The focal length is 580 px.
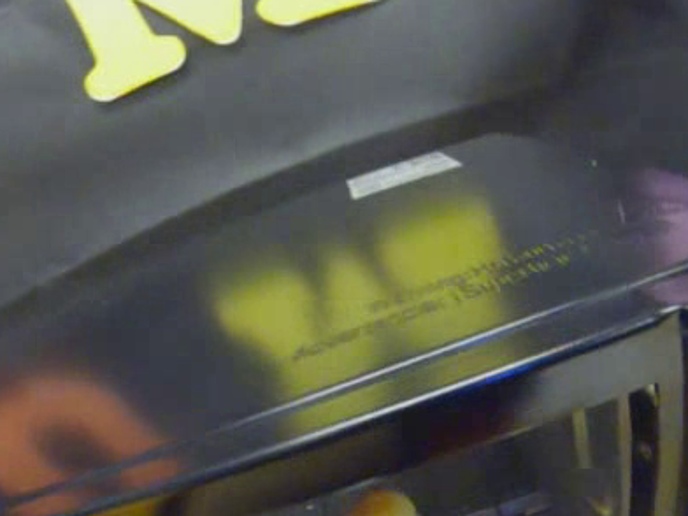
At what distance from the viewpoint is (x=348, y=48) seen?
0.580 meters

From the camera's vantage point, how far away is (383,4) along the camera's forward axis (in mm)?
573

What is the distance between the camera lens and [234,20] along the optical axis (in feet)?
1.863

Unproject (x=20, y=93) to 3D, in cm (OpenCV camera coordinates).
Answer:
(-35.0, -24.3, 54.2)

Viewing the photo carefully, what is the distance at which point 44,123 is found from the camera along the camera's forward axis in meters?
0.554

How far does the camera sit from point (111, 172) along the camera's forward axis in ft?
1.883

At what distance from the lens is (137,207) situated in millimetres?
582

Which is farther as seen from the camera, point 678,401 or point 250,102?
point 250,102

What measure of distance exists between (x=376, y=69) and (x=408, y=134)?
9.0cm

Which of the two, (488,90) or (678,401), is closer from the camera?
(678,401)

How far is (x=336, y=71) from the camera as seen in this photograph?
583 millimetres

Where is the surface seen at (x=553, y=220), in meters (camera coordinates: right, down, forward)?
(0.057, -0.015, 0.146)

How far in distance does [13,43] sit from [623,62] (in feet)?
2.308

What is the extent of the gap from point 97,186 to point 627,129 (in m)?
0.613

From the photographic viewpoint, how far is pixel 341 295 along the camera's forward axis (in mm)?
140

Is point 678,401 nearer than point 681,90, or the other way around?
point 678,401

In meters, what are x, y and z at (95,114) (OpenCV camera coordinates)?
(-0.261, -0.197, 0.564)

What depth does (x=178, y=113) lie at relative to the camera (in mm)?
576

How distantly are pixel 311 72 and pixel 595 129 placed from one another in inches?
12.92

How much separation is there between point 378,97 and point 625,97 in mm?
304

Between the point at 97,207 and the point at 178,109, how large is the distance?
0.150 metres
